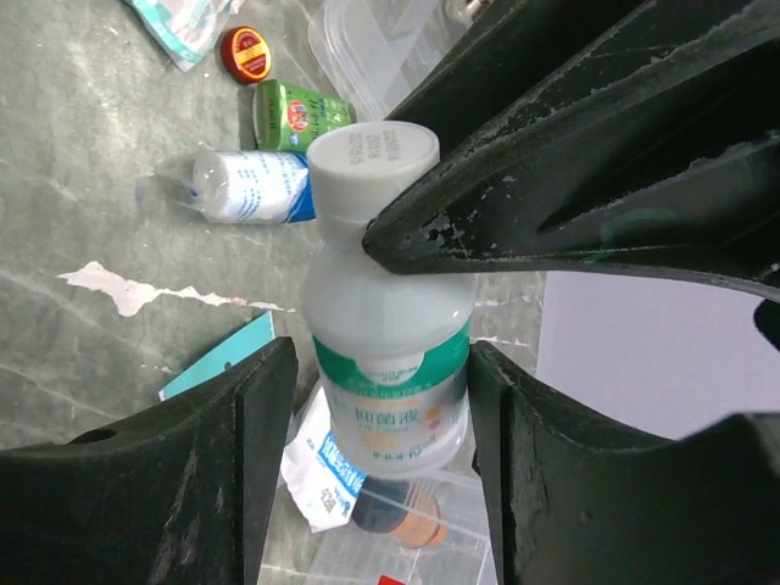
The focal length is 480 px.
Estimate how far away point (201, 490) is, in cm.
7.8
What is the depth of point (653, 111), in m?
0.083
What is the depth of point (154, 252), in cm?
21.0
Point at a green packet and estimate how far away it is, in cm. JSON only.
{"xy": [294, 115], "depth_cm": 24.4}
